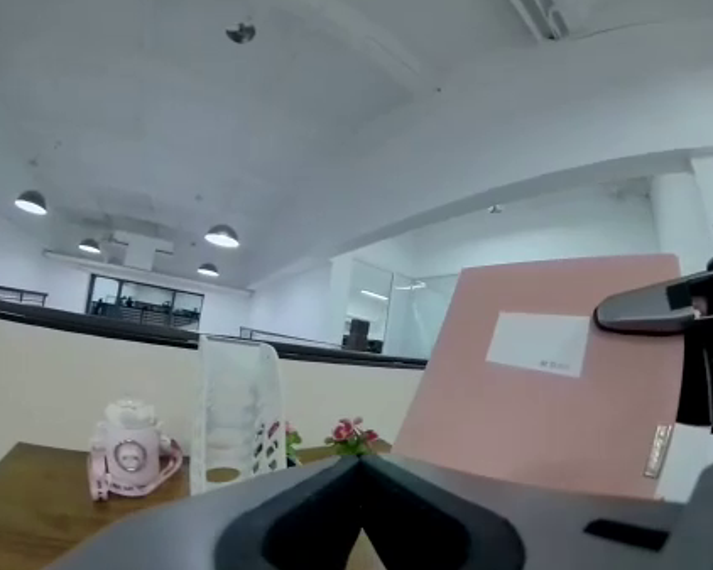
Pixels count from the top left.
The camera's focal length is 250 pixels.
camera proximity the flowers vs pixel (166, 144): The flowers.
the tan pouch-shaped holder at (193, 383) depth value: Can't see any tan pouch-shaped holder.
